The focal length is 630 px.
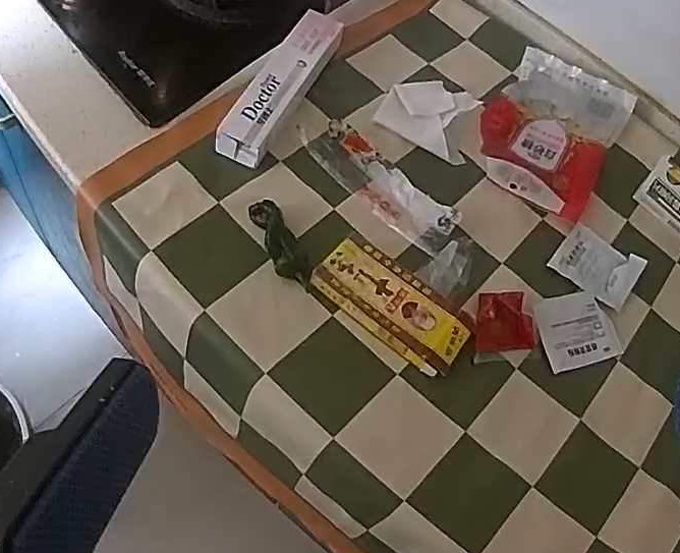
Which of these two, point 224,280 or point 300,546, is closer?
point 224,280

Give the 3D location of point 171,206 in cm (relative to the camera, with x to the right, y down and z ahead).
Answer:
(-15.7, -6.1, 56.1)

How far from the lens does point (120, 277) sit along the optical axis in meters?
0.589

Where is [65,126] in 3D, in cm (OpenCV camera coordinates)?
(-28.5, -14.2, 58.5)

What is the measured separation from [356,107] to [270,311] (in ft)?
0.831

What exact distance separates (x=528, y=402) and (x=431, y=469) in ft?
0.355

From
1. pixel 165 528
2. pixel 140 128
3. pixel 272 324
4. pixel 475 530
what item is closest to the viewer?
pixel 475 530

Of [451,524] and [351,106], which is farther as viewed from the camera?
[351,106]

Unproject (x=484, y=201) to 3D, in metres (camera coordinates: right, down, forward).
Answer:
(0.146, -0.075, 0.617)

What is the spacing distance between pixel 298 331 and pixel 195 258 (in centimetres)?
11.1

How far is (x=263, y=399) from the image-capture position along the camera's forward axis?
50.0 cm

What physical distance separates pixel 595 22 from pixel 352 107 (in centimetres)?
32.3

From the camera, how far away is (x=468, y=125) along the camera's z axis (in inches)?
25.99

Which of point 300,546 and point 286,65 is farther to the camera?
point 300,546

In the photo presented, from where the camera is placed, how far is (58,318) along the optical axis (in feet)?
4.193

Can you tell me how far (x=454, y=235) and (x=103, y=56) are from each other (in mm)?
433

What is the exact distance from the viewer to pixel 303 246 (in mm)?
560

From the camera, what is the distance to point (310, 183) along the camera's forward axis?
597 mm

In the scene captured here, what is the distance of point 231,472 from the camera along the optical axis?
1.193 meters

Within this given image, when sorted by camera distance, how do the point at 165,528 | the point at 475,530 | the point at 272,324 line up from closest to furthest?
the point at 475,530, the point at 272,324, the point at 165,528

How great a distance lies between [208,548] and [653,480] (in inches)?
34.87

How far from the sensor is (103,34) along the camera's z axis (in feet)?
2.133

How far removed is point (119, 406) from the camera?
0.347 feet
